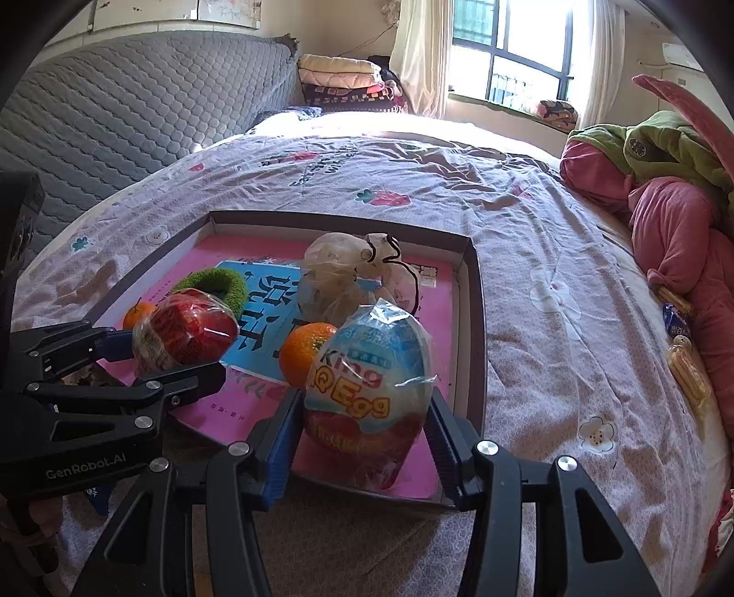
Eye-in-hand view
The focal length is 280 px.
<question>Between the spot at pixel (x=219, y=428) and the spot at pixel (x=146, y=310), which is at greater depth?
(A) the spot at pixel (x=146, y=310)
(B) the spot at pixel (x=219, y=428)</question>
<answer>(A)</answer>
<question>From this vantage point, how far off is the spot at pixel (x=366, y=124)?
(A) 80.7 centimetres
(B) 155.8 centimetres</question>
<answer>(A)</answer>
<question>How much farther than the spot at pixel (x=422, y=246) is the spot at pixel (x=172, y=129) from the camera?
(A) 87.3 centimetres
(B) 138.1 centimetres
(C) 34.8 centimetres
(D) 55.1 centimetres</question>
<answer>(C)</answer>
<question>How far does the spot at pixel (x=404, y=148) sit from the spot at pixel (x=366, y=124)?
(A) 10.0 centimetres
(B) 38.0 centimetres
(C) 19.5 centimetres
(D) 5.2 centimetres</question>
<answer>(B)</answer>
